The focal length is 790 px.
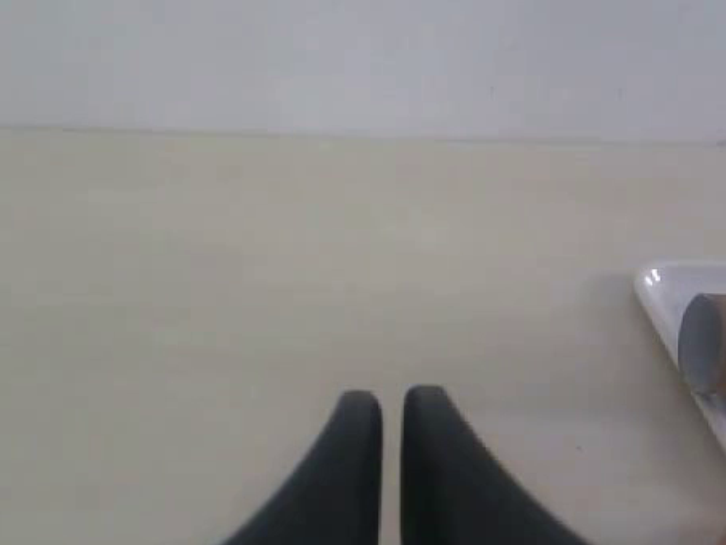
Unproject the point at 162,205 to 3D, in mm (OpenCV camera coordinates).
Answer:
(-143, -48, 572)

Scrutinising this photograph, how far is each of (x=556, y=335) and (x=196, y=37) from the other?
37.7 cm

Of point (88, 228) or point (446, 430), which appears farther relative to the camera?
point (88, 228)

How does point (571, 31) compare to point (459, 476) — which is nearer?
point (459, 476)

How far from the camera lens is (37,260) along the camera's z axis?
50.5 cm

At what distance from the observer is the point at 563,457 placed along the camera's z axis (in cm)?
37.3

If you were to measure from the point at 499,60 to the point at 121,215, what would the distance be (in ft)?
1.065

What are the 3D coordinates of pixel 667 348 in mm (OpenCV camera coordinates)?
(173, 43, 445)

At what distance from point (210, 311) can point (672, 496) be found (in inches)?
10.46

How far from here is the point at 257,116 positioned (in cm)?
67.5

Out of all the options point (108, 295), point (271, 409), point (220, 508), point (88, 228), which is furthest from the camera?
point (88, 228)

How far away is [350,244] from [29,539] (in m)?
0.273

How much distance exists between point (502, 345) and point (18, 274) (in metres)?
0.294

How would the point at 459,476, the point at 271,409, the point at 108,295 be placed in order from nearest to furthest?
the point at 459,476 < the point at 271,409 < the point at 108,295

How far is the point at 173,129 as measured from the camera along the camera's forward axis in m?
0.680

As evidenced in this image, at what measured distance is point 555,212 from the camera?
22.94 inches

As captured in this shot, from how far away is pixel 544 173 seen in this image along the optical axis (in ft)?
2.103

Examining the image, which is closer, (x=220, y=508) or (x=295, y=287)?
(x=220, y=508)

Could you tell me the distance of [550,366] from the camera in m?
0.431

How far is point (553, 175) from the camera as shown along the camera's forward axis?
639mm

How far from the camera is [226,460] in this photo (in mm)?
366

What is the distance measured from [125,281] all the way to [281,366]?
0.128 meters

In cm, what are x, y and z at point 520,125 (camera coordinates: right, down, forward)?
(13.7, -12.8, 68.3)
